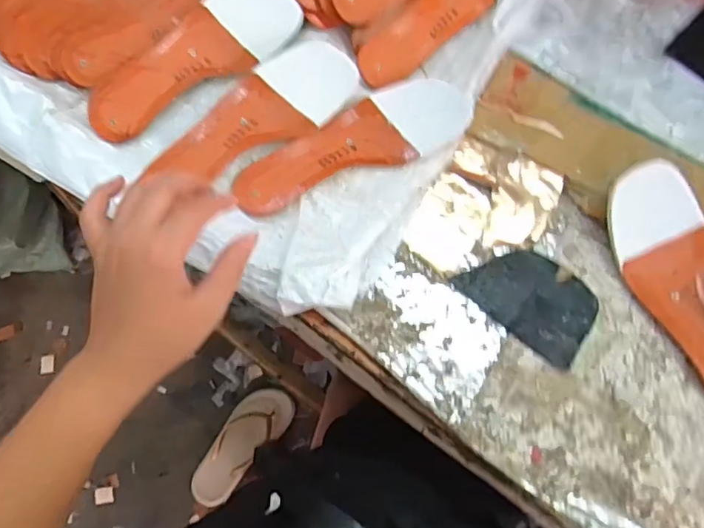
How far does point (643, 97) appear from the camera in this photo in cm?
56.3

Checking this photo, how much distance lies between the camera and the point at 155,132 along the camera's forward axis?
51.2cm

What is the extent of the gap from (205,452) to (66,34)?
824mm

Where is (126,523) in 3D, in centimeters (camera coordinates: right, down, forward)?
(-44.0, 50.5, 105.6)

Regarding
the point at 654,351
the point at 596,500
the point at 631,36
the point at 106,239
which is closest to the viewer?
the point at 106,239

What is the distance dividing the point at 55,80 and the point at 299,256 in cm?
31.8

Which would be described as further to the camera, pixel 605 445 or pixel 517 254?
pixel 517 254

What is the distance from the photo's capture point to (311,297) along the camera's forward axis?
0.45 metres

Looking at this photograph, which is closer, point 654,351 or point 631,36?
point 654,351

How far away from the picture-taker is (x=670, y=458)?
0.46 metres

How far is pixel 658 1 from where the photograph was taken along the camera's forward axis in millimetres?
607

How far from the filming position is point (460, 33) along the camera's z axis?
0.57 m

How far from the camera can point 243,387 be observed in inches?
45.19

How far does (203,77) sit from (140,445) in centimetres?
82.5

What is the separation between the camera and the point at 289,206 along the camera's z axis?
0.49 meters

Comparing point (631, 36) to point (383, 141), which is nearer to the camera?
point (383, 141)

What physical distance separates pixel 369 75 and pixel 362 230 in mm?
166

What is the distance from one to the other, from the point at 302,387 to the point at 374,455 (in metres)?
0.45

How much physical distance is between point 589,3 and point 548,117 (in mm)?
154

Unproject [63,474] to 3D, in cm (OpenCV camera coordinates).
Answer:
(-17.2, 12.6, 31.8)

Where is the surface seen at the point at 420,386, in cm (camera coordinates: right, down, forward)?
(5.3, 9.9, 46.0)

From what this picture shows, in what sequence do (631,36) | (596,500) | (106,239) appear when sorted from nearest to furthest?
(106,239)
(596,500)
(631,36)

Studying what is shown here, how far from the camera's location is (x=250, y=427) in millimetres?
1083
